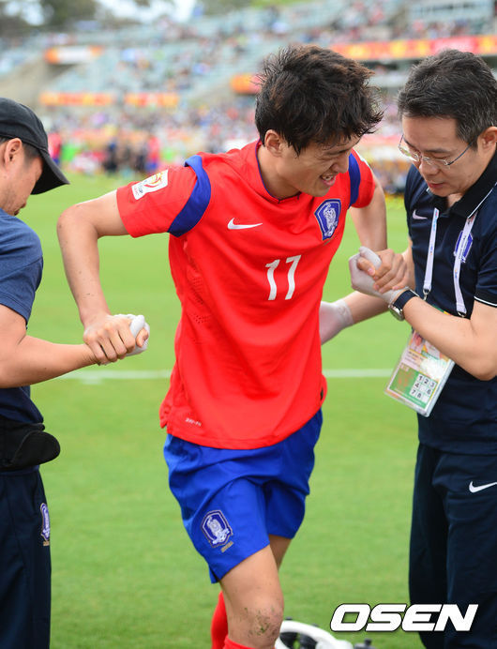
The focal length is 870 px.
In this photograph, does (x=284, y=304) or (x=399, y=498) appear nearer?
(x=284, y=304)

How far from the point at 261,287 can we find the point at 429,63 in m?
1.03

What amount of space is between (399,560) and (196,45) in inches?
2639

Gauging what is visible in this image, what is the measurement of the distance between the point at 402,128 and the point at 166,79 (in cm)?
6365

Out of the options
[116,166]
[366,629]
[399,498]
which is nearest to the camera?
[366,629]

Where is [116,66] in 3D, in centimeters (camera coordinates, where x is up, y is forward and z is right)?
(2055, 6900, -1048)

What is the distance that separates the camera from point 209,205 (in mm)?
3053

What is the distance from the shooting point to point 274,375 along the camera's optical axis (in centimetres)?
325

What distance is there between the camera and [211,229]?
3.07 metres

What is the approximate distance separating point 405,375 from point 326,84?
125 cm

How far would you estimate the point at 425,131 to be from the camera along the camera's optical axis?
121 inches

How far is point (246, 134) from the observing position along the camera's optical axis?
44.2m

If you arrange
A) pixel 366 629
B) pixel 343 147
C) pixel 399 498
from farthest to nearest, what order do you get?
pixel 399 498, pixel 366 629, pixel 343 147

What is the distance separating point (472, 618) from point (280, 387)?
1122 mm

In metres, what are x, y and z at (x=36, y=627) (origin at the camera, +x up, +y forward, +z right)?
(-1.01, 2.89, -0.71)

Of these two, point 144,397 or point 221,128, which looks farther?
point 221,128

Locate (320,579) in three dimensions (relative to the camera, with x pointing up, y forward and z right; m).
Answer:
(-1.38, 4.71, 0.39)

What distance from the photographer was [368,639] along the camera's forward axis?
376 cm

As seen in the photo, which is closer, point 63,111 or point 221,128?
point 221,128

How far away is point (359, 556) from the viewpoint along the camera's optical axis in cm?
499

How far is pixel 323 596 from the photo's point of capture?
4531mm

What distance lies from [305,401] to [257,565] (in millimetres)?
690

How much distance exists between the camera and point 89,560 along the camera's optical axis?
4852 mm
